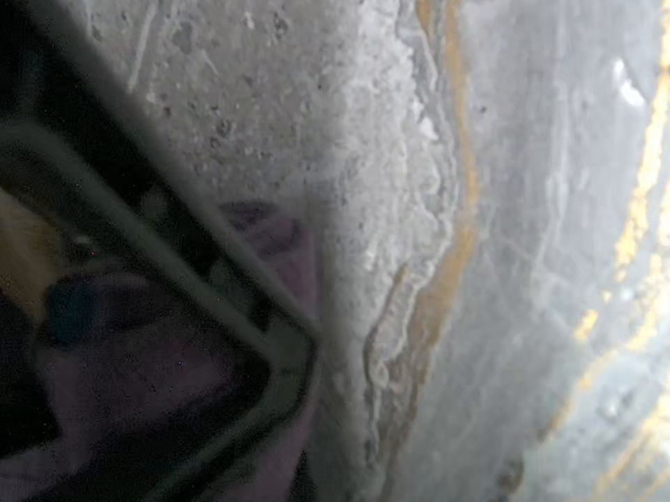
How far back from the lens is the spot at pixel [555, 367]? 0.089 m
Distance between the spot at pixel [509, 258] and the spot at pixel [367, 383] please 0.034 m
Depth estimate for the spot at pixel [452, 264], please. 0.089 m
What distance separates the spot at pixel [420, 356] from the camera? 0.094 m
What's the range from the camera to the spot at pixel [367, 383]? 0.097 m
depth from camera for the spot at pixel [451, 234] 0.088 m
